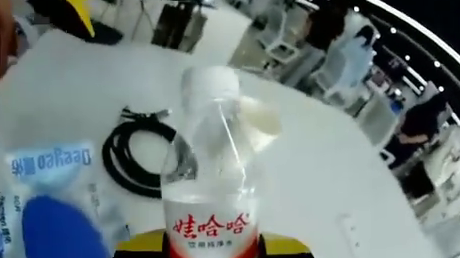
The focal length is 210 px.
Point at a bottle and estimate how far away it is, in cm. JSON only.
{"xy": [211, 190], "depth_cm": 8.8}
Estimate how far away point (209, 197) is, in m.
0.088
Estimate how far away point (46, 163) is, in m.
0.152
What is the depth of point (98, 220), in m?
0.154
